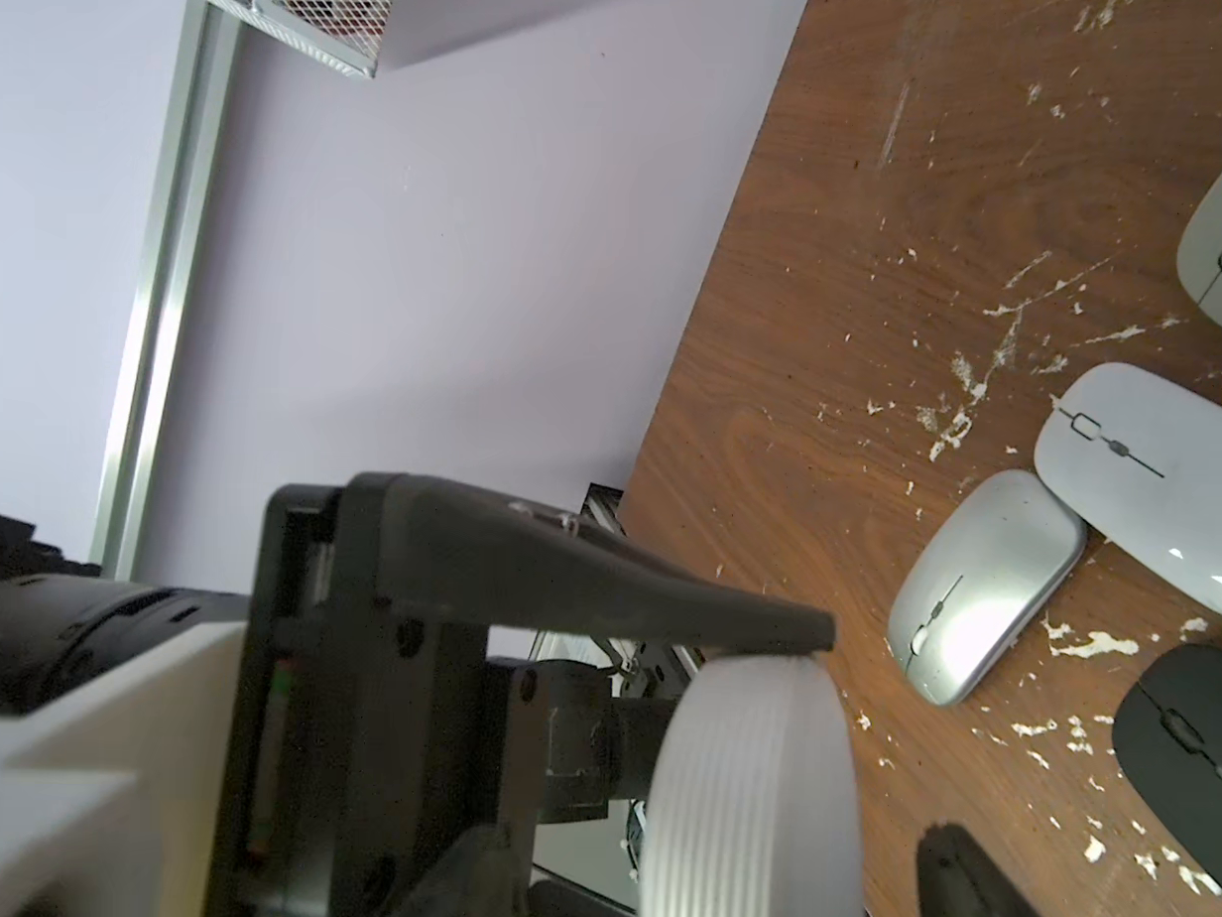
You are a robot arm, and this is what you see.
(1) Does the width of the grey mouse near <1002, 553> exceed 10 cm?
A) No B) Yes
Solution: A) No
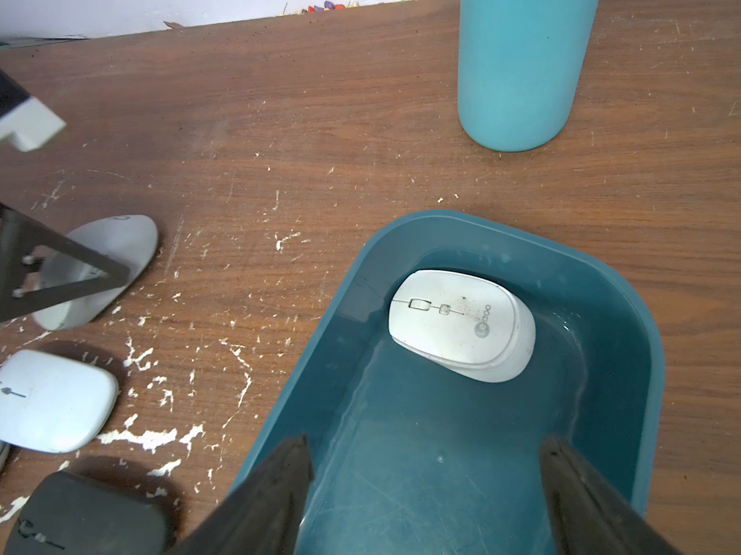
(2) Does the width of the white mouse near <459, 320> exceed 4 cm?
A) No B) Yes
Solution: B) Yes
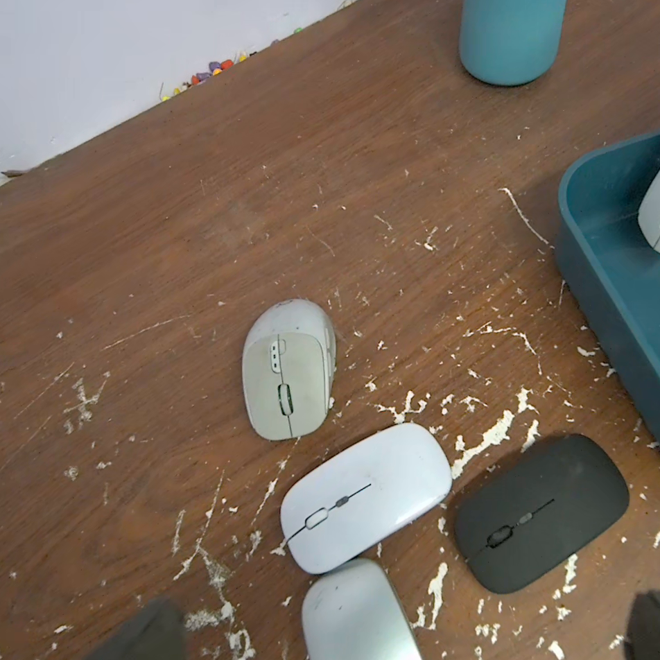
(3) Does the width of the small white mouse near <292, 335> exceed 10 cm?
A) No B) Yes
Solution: A) No
